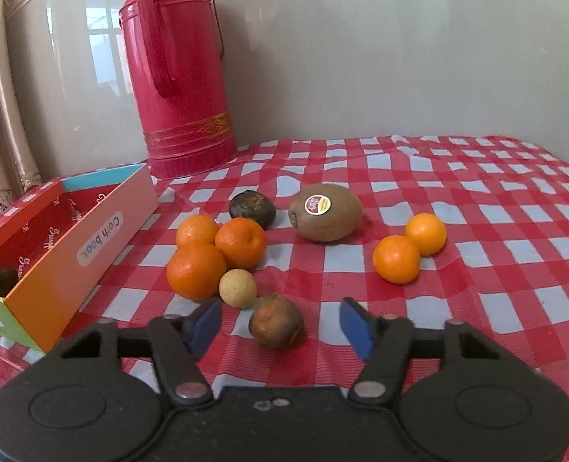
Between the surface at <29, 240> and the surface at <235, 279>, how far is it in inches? 12 inches
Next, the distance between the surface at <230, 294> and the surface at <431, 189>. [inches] 9 inches
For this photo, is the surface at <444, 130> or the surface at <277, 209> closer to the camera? The surface at <277, 209>
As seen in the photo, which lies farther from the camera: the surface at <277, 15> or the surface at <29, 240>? The surface at <277, 15>
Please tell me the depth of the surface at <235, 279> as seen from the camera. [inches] 7 inches
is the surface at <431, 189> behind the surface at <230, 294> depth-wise Yes
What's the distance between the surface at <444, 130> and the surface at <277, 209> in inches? 15 inches
